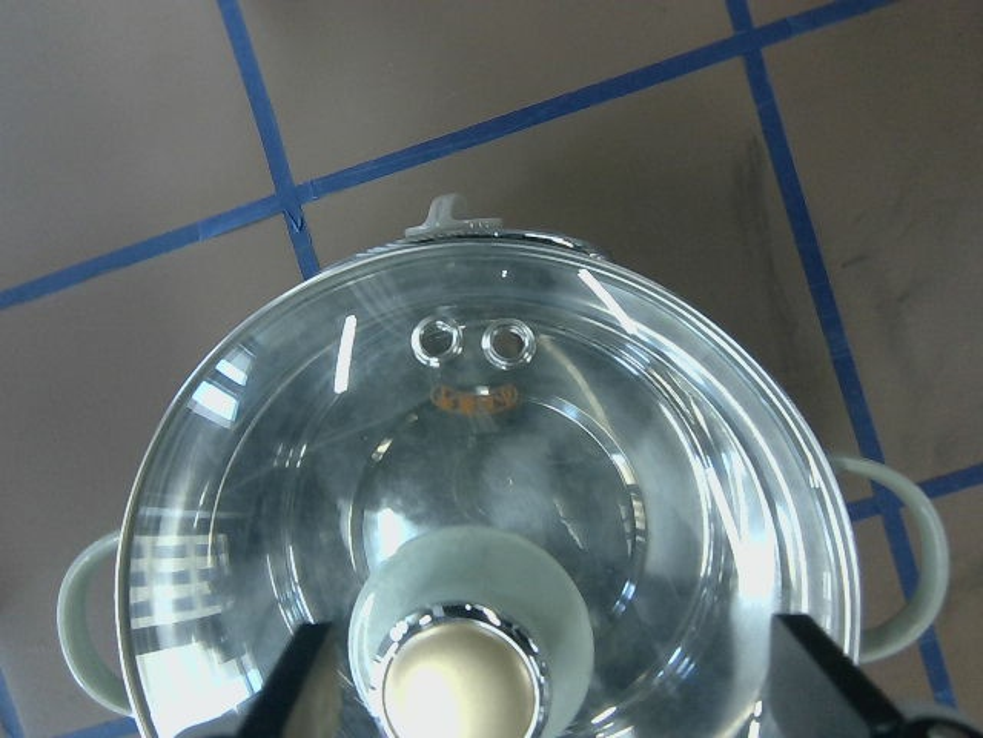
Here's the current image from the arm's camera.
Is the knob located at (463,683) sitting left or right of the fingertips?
Left
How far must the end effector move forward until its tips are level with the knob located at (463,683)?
0.6 cm
